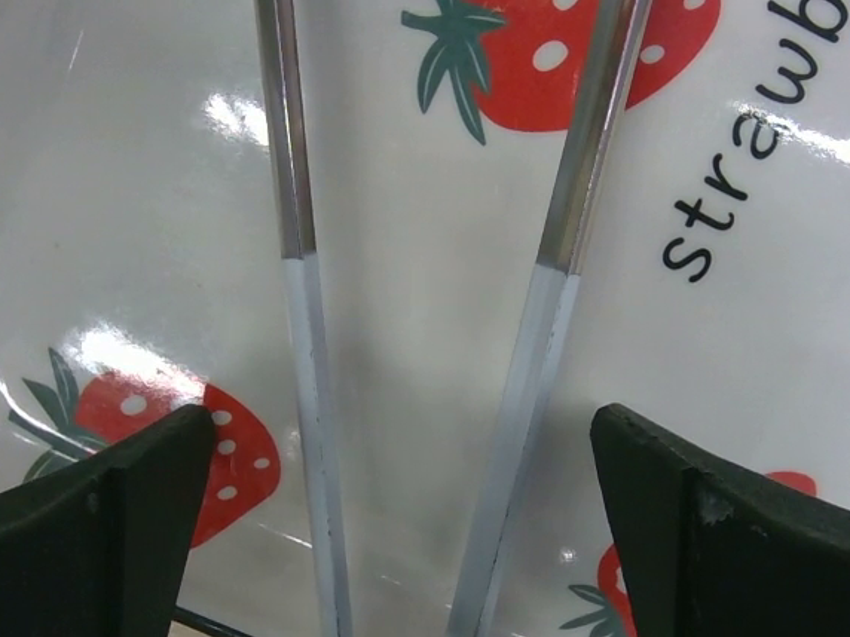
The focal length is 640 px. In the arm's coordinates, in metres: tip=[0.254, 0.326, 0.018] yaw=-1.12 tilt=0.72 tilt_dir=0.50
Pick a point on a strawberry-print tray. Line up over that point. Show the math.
Strawberry-print tray: pixel (801, 319)
Spot straight below the gripper: (403, 414)
Error right in the picture ≈ 0.092 m
Error up in the picture ≈ 0.023 m
Picture right, in the arm's axes = (cos(yaw), sin(yaw)) = (cos(-1.12), sin(-1.12)) = (0.436, -0.900)
Picture up, in the arm's axes = (-sin(yaw), cos(yaw)) = (0.900, 0.436)
Move = error right * picture right + error up * picture up = 0.092 * (0.436, -0.900) + 0.023 * (0.900, 0.436) = (0.061, -0.073) m
Target = tip + move = (0.254, 0.326) + (0.061, -0.073) = (0.315, 0.253) m
Length of the move = sqrt(0.061^2 + (-0.073)^2) = 0.095 m
Lined up already (within 0.02 m)? 0.095 >= 0.02, so no
